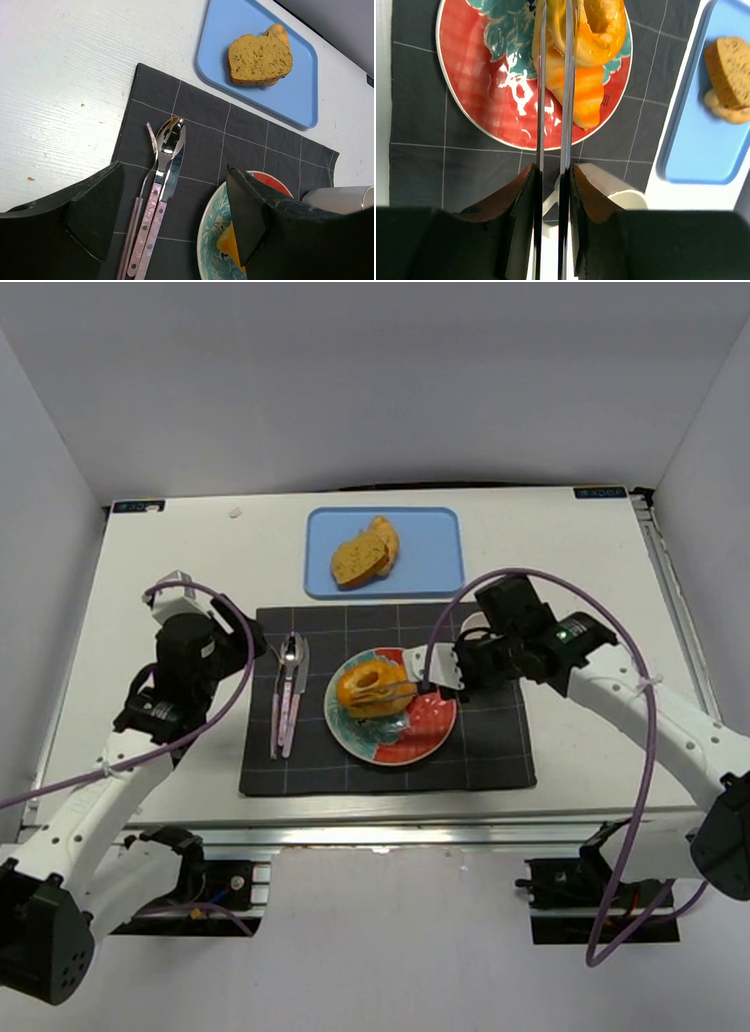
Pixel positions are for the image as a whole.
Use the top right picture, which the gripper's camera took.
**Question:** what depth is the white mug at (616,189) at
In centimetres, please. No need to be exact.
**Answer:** 23cm

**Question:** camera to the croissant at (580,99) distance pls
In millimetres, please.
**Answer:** 248mm

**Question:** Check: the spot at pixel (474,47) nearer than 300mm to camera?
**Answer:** Yes

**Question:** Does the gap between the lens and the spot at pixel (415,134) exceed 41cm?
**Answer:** No

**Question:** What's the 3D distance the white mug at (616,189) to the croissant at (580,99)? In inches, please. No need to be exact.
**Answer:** 4in

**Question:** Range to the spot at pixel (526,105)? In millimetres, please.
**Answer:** 265mm

